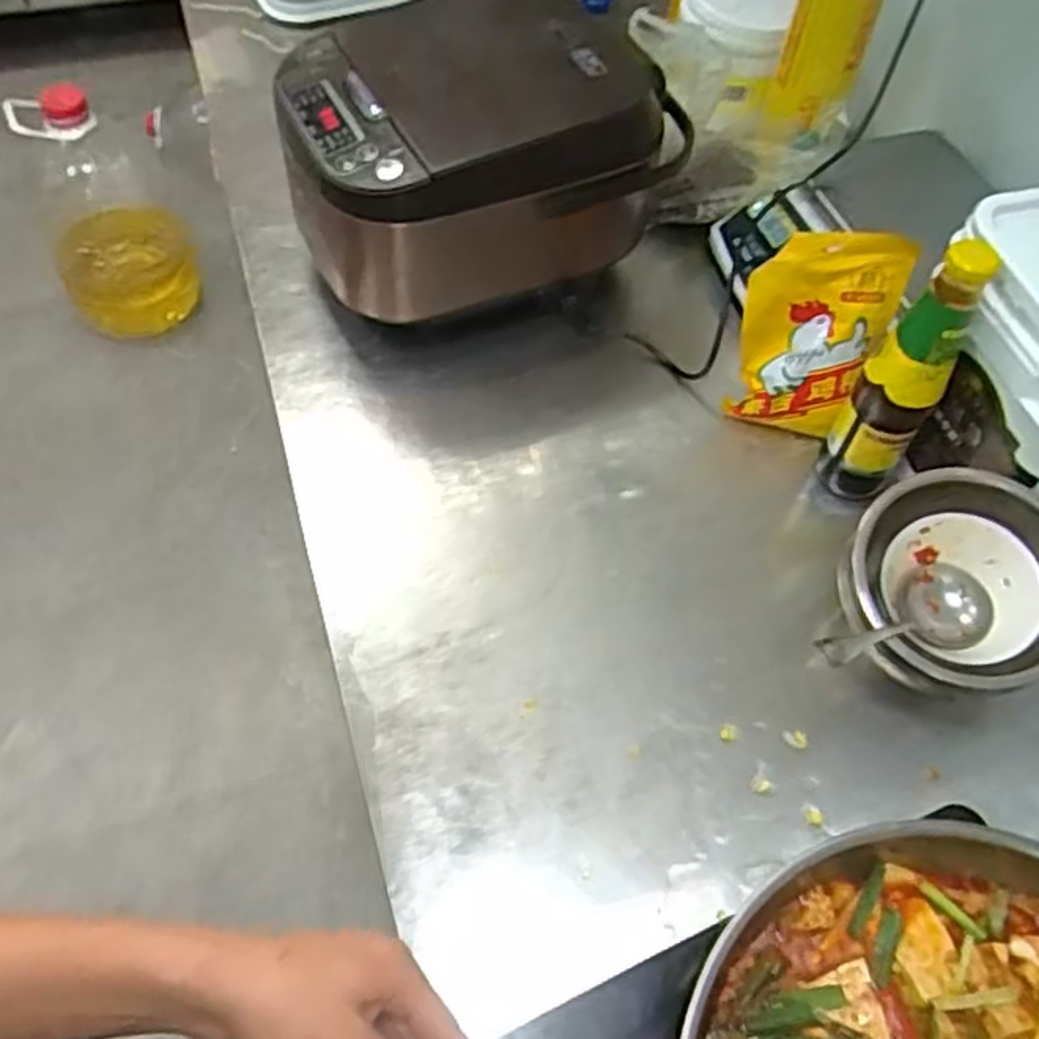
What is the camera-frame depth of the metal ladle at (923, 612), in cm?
70.0
